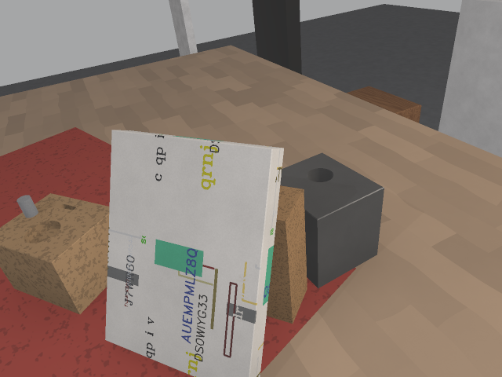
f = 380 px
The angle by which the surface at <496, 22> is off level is 90 degrees.
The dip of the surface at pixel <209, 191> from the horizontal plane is 63 degrees.
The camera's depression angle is 33 degrees.
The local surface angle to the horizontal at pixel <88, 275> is 90 degrees.
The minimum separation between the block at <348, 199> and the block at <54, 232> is 11.5 centimetres.
